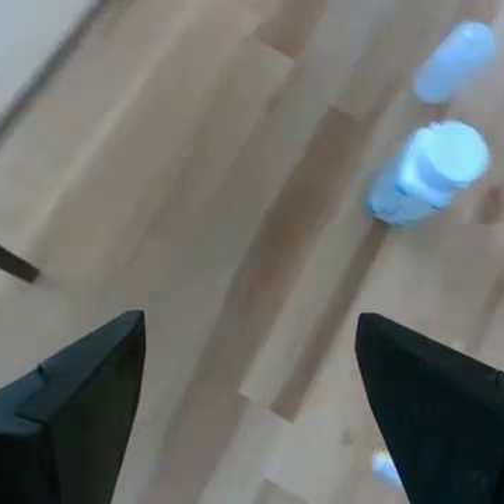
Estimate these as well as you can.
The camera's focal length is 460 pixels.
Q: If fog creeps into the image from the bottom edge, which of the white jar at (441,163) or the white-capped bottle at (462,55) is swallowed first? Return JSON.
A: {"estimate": "the white jar"}
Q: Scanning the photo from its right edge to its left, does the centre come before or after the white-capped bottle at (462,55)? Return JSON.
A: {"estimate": "after"}
